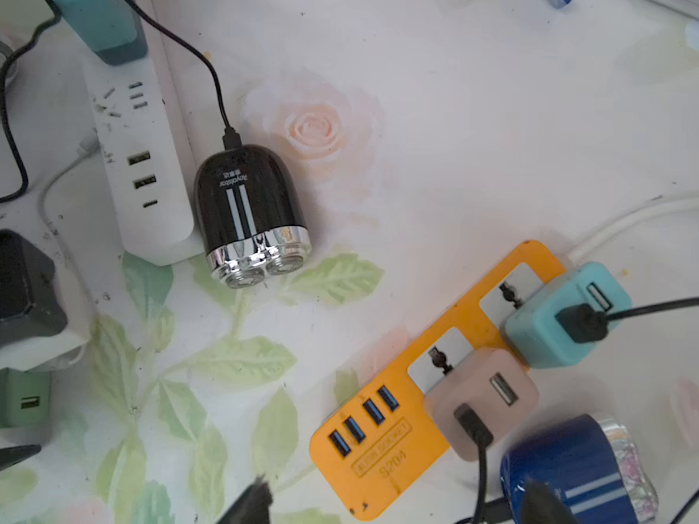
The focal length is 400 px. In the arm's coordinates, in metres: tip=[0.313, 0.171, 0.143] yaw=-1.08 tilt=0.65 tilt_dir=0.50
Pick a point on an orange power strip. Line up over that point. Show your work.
Orange power strip: at (373, 449)
Going straight down, the gripper lands at: (398, 423)
Gap right in the image ≈ -0.013 m
Gap up in the image ≈ -0.011 m
Image right, in the arm's axes = (cos(yaw), sin(yaw)) = (cos(-1.08), sin(-1.08)) = (0.471, -0.882)
Image up, in the arm's axes = (-sin(yaw), cos(yaw)) = (0.882, 0.471)
Move = gap right × image right + gap up × image up = -0.013 × (0.471, -0.882) + (-0.011) × (0.882, 0.471) = (-0.016, 0.006) m
New position = tip + move = (0.313, 0.171) + (-0.016, 0.006) = (0.297, 0.177) m
Distance to move = √((-0.016)² + 0.006²) = 0.017 m
Lined up already (within 0.02 m)? 0.017 < 0.02, so yes
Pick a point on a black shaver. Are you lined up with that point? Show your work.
Black shaver: at (248, 211)
Going straight down, the gripper lands at: (398, 423)
Gap right in the image ≈ -0.082 m
Gap up in the image ≈ 0.102 m
Image right, in the arm's axes = (cos(yaw), sin(yaw)) = (cos(-1.08), sin(-1.08)) = (0.471, -0.882)
Image up, in the arm's axes = (-sin(yaw), cos(yaw)) = (0.882, 0.471)
Move = gap right × image right + gap up × image up = -0.082 × (0.471, -0.882) + 0.102 × (0.882, 0.471) = (0.051, 0.120) m
New position = tip + move = (0.313, 0.171) + (0.051, 0.120) = (0.364, 0.291) m
Distance to move = √(0.051² + 0.120²) = 0.130 m
Lined up (within 0.02 m)? 0.130 ≥ 0.02, so no
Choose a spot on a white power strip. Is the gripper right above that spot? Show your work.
White power strip: at (141, 149)
Going straight down, the gripper lands at: (398, 423)
Gap right in the image ≈ -0.148 m
Gap up in the image ≈ 0.138 m
Image right, in the arm's axes = (cos(yaw), sin(yaw)) = (cos(-1.08), sin(-1.08)) = (0.471, -0.882)
Image up, in the arm's axes = (-sin(yaw), cos(yaw)) = (0.882, 0.471)
Move = gap right × image right + gap up × image up = -0.148 × (0.471, -0.882) + 0.138 × (0.882, 0.471) = (0.052, 0.196) m
New position = tip + move = (0.313, 0.171) + (0.052, 0.196) = (0.365, 0.367) m
Distance to move = √(0.052² + 0.196²) = 0.203 m
Lined up (within 0.02 m)? 0.203 ≥ 0.02, so no
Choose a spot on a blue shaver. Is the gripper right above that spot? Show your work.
Blue shaver: at (575, 473)
Going straight down, the gripper lands at: (398, 423)
Gap right in the image ≈ 0.087 m
Gap up in the image ≈ -0.020 m
Image right, in the arm's axes = (cos(yaw), sin(yaw)) = (cos(-1.08), sin(-1.08)) = (0.471, -0.882)
Image up, in the arm's axes = (-sin(yaw), cos(yaw)) = (0.882, 0.471)
Move = gap right × image right + gap up × image up = 0.087 × (0.471, -0.882) + (-0.020) × (0.882, 0.471) = (0.023, -0.086) m
New position = tip + move = (0.313, 0.171) + (0.023, -0.086) = (0.336, 0.085) m
Distance to move = √(0.023² + (-0.086)²) = 0.089 m
Lined up (within 0.02 m)? 0.089 ≥ 0.02, so no
